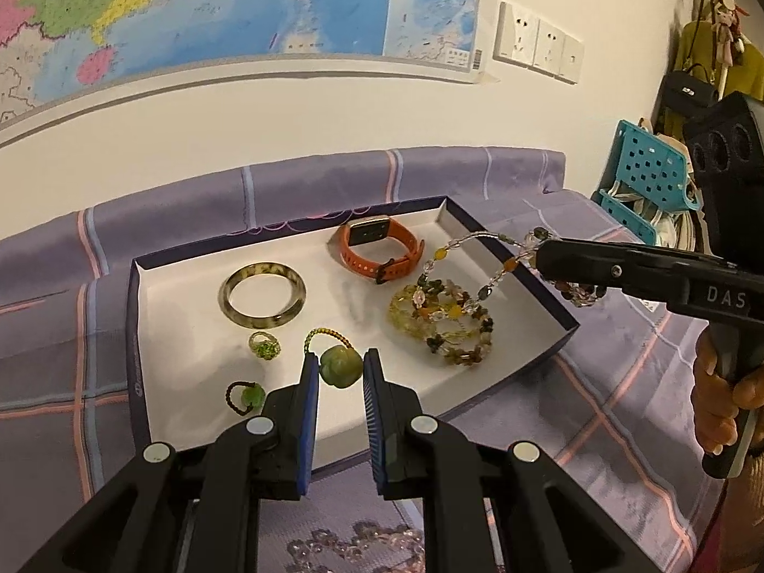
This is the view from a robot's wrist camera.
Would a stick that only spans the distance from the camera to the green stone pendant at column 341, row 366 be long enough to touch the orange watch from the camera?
no
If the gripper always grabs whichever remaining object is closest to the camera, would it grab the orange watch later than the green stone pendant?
yes
